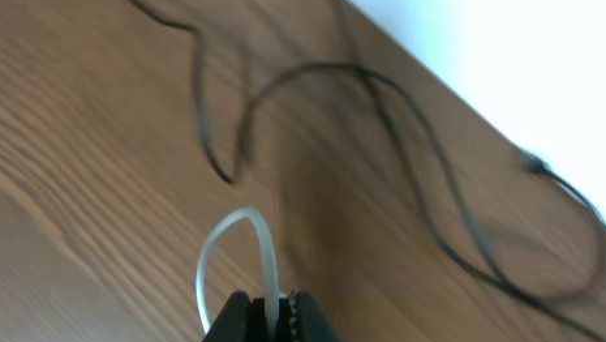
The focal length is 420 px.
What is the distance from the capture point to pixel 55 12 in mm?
356

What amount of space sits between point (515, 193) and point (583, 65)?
13.3 centimetres

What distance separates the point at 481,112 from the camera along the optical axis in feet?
1.45

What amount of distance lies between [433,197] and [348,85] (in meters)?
0.13

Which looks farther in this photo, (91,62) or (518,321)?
(518,321)

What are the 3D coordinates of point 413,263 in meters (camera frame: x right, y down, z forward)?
(0.096, 0.081, 0.381)

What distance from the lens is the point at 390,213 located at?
0.39 meters

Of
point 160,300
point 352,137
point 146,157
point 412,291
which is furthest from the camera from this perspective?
point 352,137

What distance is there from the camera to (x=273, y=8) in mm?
415

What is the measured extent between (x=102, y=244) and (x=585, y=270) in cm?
44.1

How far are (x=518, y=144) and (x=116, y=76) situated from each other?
39.2cm

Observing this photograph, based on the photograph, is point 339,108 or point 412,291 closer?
point 412,291

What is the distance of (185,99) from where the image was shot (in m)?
0.37

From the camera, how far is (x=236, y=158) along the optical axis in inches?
14.34

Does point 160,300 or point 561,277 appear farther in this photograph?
point 561,277

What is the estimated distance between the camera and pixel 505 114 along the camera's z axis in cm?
42.7

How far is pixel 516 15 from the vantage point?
0.35 m

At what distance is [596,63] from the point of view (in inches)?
13.47

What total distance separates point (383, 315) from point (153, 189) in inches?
8.58

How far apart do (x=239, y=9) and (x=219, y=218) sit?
0.669ft

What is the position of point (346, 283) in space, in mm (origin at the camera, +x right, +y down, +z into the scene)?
(35, 94, 360)

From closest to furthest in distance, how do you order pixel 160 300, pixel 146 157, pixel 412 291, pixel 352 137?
pixel 160 300, pixel 146 157, pixel 412 291, pixel 352 137

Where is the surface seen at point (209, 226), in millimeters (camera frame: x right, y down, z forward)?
(-77, 45, 343)
